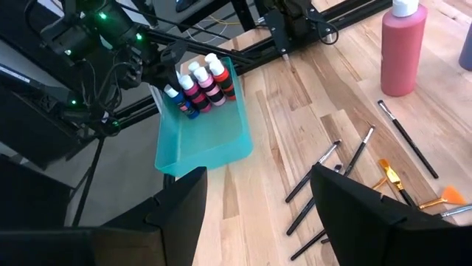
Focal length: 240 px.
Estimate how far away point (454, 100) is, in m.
0.359
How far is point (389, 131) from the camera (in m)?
0.373
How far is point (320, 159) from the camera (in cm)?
39.0
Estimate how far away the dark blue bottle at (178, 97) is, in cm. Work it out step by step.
Physical size: about 10.4 cm
Edge pixels: (167, 85), (195, 117)
Apparent size = sqrt((195 - 167)^2 + (117 - 85)^2) = 43 px
Distance = focal length * physical size / apparent size = 240 * 10.4 / 43 = 58.0 cm
